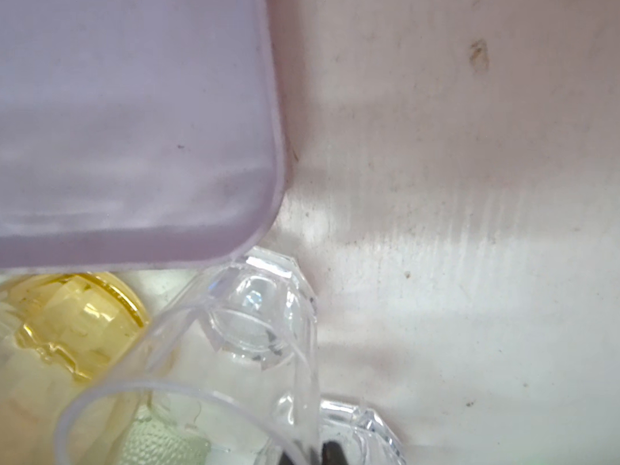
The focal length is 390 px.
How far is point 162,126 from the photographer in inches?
4.82

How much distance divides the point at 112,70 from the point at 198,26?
0.03 metres

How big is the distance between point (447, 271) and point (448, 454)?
0.309ft

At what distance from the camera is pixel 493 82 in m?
0.11

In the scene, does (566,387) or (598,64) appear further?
(566,387)

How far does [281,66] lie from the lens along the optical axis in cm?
11.3

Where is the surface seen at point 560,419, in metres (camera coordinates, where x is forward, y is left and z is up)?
(0.160, -0.105, -0.074)

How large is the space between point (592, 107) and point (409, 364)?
103mm

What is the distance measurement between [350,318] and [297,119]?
0.242ft

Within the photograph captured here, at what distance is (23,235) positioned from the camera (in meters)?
0.15

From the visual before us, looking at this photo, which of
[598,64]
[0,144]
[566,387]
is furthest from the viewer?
[566,387]

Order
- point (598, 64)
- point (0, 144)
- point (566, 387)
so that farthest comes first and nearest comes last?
point (566, 387) > point (0, 144) > point (598, 64)

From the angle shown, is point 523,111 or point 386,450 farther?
point 386,450

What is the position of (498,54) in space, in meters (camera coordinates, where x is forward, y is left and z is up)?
(0.107, -0.051, 0.045)

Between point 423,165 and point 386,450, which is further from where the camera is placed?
point 386,450

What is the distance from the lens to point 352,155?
12.3cm

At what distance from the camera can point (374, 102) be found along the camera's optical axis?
115 mm

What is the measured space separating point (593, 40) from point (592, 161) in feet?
0.10

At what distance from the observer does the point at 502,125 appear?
115 mm

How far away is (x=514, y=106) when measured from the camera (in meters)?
0.11

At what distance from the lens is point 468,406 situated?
163mm

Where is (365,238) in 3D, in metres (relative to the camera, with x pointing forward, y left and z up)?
(0.135, -0.019, -0.002)

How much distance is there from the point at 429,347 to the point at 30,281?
15.1cm
